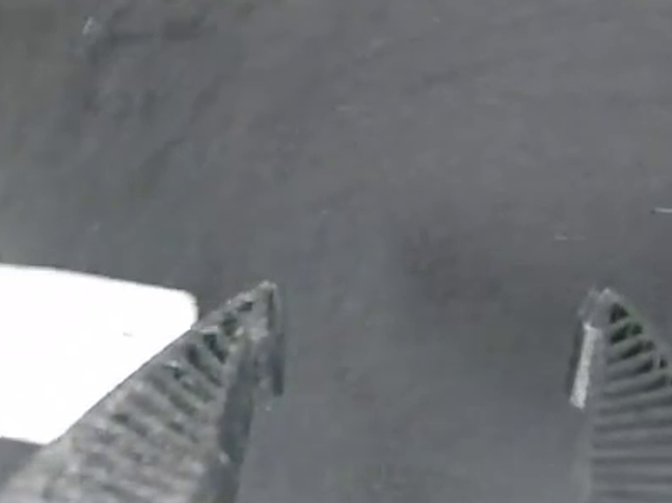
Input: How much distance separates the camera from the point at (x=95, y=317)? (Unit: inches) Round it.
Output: About 6 in
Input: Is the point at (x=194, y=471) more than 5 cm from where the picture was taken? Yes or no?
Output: Yes
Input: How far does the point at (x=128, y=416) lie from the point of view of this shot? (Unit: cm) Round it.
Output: About 10 cm
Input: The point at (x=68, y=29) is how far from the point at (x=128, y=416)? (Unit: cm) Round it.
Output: About 10 cm
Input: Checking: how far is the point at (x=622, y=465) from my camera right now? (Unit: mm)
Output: About 90 mm
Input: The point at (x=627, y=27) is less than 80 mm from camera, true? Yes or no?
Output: No
